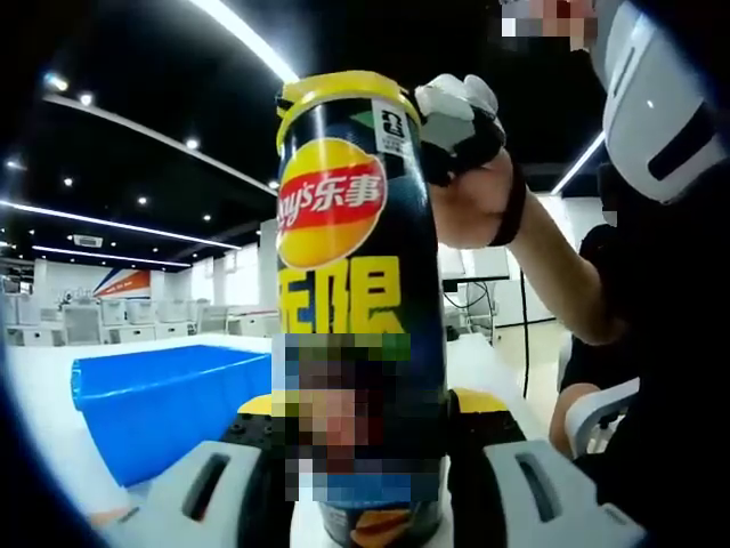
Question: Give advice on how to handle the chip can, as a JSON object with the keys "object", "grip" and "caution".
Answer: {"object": "chip can", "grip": "close the jaws gently around the sides and keep it upright", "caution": "avoid squeezing hard, as the tube could dent and the chips could break"}

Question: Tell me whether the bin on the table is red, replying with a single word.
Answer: No

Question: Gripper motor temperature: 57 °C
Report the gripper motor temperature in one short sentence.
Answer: The gripper motor temperature is 57 °C.

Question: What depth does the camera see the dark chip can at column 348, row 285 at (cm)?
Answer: 6.6 cm

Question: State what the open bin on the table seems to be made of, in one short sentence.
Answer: The bin seems to be made of plastic.

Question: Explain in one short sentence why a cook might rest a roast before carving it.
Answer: Resting a roast helps it keep more of its juices when it is cut.

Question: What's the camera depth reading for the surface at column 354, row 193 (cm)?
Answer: 6.9 cm

